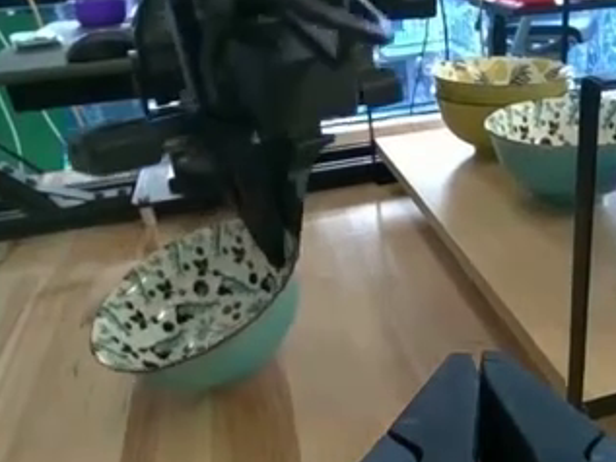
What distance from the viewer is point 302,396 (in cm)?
35.1

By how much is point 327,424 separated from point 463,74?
0.330 m

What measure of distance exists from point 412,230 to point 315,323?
143 millimetres

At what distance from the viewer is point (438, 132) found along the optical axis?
589 millimetres

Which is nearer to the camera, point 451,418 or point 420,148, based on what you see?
point 451,418

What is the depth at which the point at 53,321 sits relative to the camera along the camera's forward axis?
1.538ft

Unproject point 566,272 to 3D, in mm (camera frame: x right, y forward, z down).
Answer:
(145, 338, 23)

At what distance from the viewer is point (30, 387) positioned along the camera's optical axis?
402 mm

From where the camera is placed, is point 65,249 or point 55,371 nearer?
point 55,371

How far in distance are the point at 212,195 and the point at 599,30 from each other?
2.902m

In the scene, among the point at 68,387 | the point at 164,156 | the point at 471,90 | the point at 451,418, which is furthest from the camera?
the point at 471,90

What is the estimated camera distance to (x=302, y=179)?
36.1 cm

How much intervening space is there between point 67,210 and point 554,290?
446mm

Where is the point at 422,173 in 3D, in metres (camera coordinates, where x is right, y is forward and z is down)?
(0.093, 0.506, -0.046)

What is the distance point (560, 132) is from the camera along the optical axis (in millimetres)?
448

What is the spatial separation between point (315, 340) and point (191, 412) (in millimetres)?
85

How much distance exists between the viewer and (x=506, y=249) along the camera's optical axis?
0.373m

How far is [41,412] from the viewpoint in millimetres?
379

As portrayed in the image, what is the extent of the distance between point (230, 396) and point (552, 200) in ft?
0.784

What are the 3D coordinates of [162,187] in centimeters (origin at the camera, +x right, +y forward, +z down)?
(-12.9, 62.3, -3.9)

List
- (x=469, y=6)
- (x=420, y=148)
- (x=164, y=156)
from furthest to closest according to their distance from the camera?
(x=469, y=6) > (x=420, y=148) > (x=164, y=156)

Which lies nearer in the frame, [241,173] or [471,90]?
[241,173]

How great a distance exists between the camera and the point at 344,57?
296 millimetres
